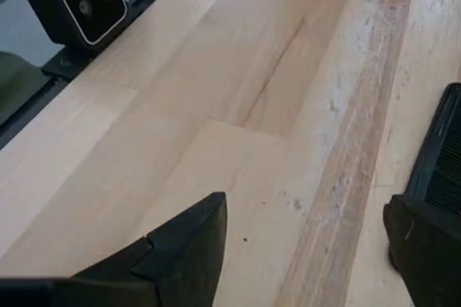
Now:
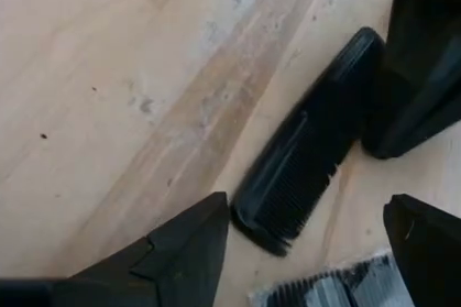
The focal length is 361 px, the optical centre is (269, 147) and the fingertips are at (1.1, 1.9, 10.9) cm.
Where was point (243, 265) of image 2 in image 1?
[399, 300]
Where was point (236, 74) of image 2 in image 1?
[349, 162]
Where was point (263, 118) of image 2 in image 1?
[381, 187]
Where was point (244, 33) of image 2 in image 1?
[347, 130]
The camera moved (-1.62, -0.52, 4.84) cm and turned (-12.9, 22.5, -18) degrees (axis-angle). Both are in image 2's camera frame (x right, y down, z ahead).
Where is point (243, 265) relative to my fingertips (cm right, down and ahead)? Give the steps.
Match in image 1: (399, 300)
Lens distortion: small
Corrected for the turn = (399, 300) rotated by (12.9, -22.5, 18) degrees = (215, 215)
Shift in y = 215 − 265 = -50 px
Pixels from centre = 215 − 147 = 68 px
Depth = (focal length × move down − pixels from centre × move ahead) ÷ shift = (361 × (-0.52) − 68 × 4.84) ÷ (-50) = (-187.72 − 329.12) ÷ (-50) = -516.84 ÷ (-50) = 10.3 cm
Right of the camera = (x − centre x) × depth ÷ focal length = (243 − 269) × 10.3 ÷ 361 = -0.7 cm
Down from the camera = (y − centre y) × depth ÷ focal length = (265 − 147) × 10.3 ÷ 361 = 3.4 cm
Offset = (right, down, depth) − fingertips = (-0.7, 3.4, 10.3) − (1.1, 1.9, 10.9) = (-1.8, 1.5, -0.6) cm
Would closing now pinch that exact spot? maybe
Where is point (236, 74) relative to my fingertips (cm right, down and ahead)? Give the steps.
Match in image 1: (349, 162)
Lens distortion: small
Corrected for the turn = (349, 162) rotated by (12.9, -22.5, 18) degrees = (212, 82)
Shift in x = 212 − 236 = -24 px
Pixels from centre = 212 − 269 = -57 px
Depth = (focal length × move right − pixels from centre × move ahead) ÷ shift = (361 × (-1.62) − (-57) × 4.84) ÷ (-24) = (-584.82 − (-275.88)) ÷ (-24) = -308.94 ÷ (-24) = 12.9 cm
Right of the camera = (x − centre x) × depth ÷ focal length = (236 − 269) × 12.9 ÷ 361 = -1.2 cm
Down from the camera = (y − centre y) × depth ÷ focal length = (74 − 147) × 12.9 ÷ 361 = -2.6 cm
Offset = (right, down, depth) − fingertips = (-1.2, -2.6, 12.9) − (1.1, 1.9, 10.9) = (-2.3, -4.5, 2.0) cm
Would closing now pinch that exact spot? no
